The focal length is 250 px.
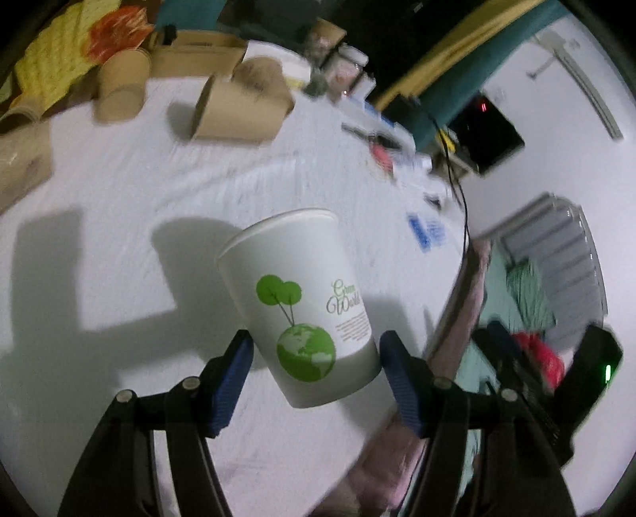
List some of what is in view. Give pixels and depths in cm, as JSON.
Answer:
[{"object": "white paper cup", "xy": [304, 308], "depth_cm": 9.4}, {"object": "white tablecloth", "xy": [119, 207], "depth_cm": 14.2}]

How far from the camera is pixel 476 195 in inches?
63.81

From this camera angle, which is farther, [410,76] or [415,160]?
[410,76]

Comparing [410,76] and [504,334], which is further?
[410,76]

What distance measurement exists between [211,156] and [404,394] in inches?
9.63

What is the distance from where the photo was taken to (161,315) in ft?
0.445

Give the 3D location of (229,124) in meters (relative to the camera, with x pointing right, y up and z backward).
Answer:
(-0.079, 0.135, -0.186)

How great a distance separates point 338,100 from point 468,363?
947 mm

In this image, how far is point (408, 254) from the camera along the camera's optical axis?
0.981ft

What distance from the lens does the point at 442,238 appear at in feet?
1.231

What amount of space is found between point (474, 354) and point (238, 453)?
3.251 ft

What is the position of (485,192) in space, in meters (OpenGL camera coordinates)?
(1.384, 0.637, -1.558)

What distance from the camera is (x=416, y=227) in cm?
34.0

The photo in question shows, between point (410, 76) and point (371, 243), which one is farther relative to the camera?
point (410, 76)

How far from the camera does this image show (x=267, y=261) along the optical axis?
0.302ft

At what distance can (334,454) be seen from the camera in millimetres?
151

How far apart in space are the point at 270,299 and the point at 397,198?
12.39 inches

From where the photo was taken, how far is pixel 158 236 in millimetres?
153
